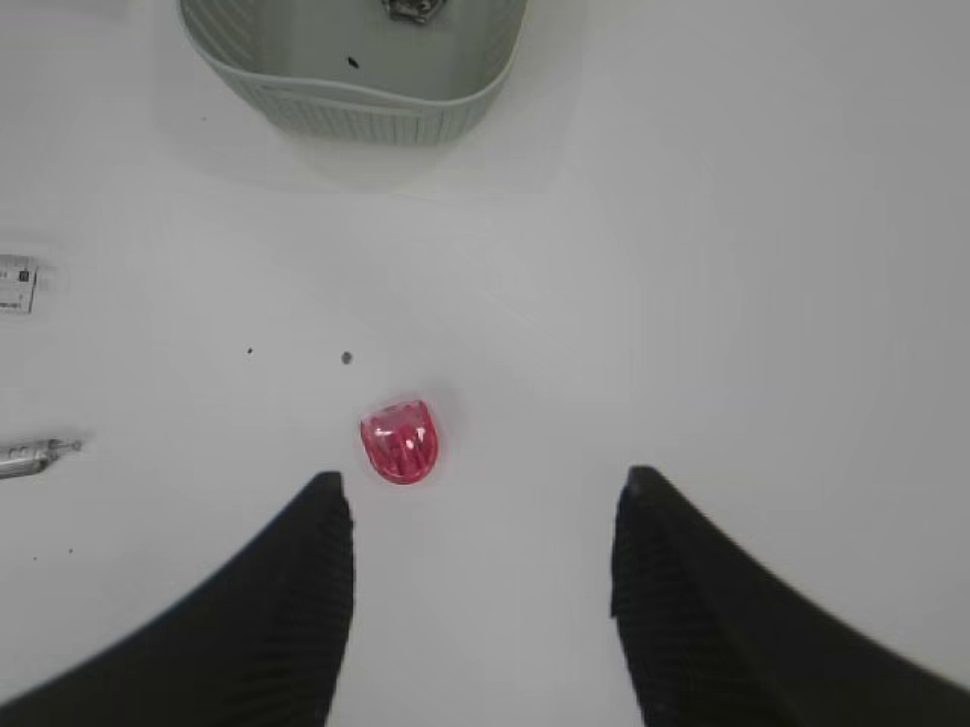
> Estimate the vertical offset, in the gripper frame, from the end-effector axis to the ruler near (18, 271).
56 millimetres down
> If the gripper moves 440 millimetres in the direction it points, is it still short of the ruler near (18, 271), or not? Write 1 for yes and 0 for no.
0
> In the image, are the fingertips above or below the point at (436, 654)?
Above
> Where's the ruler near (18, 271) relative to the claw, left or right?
Left
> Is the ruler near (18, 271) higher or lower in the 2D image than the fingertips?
Higher
